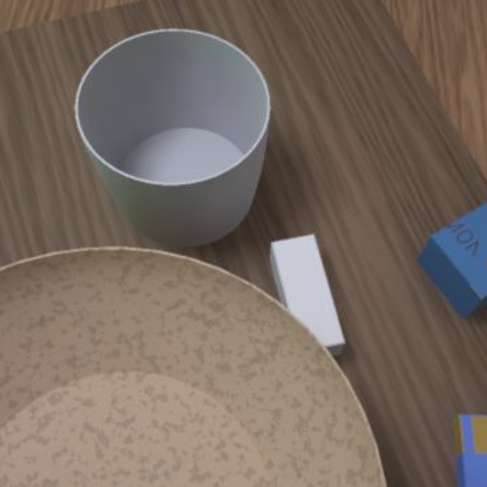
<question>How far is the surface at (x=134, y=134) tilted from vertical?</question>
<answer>8°</answer>
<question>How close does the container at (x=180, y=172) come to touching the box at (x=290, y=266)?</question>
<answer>2.5 cm</answer>
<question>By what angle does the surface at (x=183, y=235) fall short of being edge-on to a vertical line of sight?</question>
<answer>7°</answer>
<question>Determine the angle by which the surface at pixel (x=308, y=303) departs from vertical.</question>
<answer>90°</answer>
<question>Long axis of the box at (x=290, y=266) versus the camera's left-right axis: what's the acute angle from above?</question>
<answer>78°</answer>
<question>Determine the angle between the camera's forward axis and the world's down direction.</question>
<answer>27°</answer>
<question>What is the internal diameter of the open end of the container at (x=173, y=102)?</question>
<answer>9.0 cm</answer>
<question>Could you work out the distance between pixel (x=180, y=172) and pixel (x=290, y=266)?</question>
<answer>9.4 cm</answer>
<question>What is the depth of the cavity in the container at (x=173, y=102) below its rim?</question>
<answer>7.3 cm</answer>
